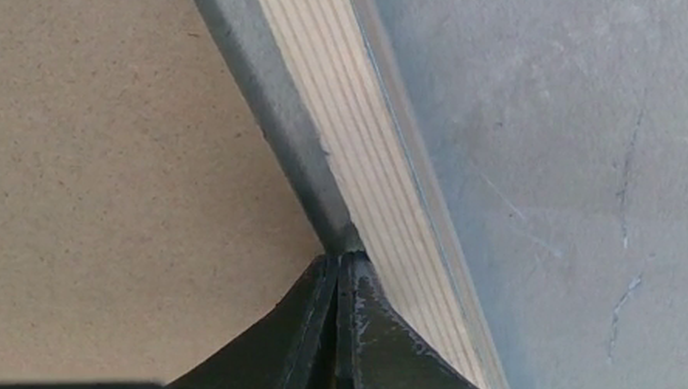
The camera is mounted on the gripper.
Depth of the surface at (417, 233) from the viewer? 0.146 metres
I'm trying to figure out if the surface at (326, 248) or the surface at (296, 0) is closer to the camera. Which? the surface at (296, 0)
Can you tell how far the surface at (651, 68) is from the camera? 0.139 metres
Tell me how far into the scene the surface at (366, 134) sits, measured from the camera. 0.134 metres
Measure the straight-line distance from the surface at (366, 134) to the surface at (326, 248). 0.033 metres
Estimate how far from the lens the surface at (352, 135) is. 0.134 metres
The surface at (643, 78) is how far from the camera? 0.140 metres
